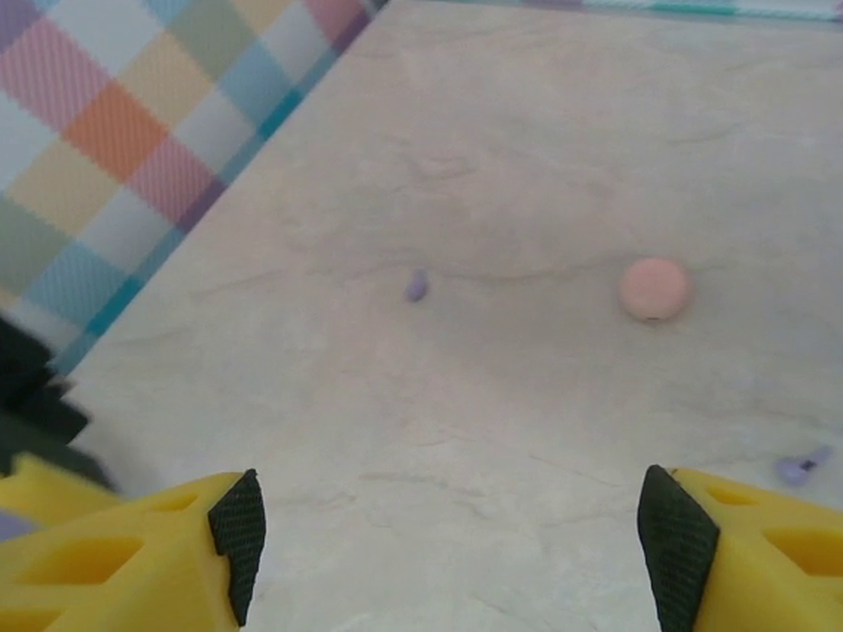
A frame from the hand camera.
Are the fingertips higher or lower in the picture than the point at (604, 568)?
higher
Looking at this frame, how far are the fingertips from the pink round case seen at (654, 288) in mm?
364 millimeters
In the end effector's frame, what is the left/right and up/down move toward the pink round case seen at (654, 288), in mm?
right by 155 millimeters, then down by 115 millimeters
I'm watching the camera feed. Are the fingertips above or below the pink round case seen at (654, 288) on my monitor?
below
